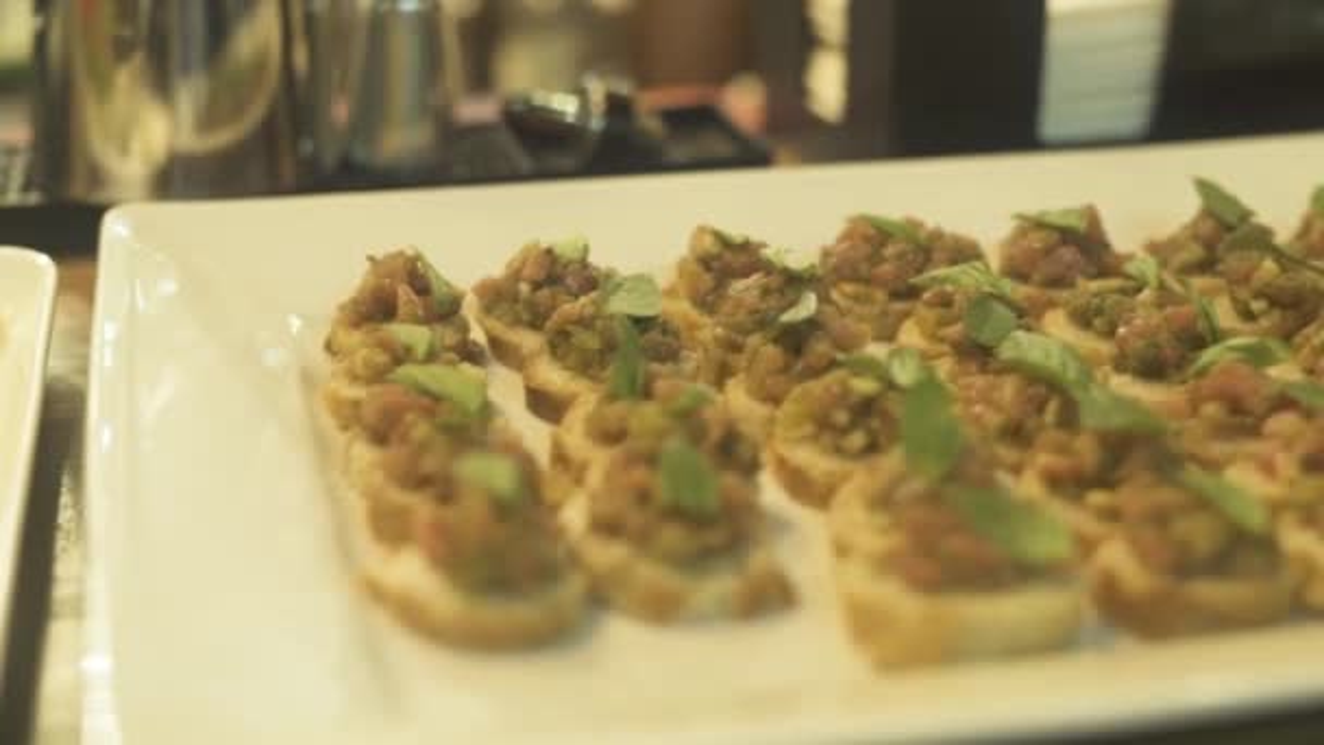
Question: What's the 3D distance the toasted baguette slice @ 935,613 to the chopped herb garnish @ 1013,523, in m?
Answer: 0.03 m

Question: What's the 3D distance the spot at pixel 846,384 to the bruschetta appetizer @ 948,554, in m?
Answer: 0.09 m

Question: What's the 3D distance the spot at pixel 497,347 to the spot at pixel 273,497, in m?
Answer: 0.13 m

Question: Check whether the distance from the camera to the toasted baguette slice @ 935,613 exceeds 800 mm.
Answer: no

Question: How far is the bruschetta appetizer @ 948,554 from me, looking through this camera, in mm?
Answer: 577 mm

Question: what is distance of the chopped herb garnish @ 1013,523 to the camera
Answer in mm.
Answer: 579 mm

